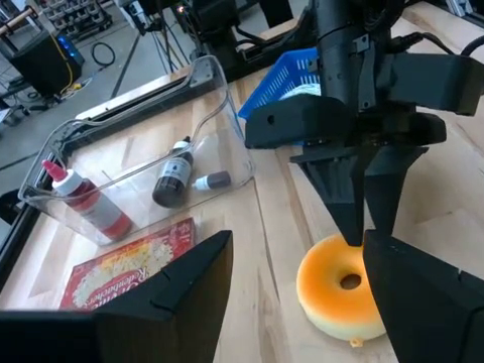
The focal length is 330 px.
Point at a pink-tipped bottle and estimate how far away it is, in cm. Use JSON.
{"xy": [91, 203], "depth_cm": 35.6}
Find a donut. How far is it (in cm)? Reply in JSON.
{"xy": [333, 287], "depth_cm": 24.1}
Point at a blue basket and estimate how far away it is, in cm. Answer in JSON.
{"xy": [288, 75], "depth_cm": 48.0}
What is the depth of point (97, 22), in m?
5.114
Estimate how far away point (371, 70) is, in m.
0.224
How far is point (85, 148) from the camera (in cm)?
62.2
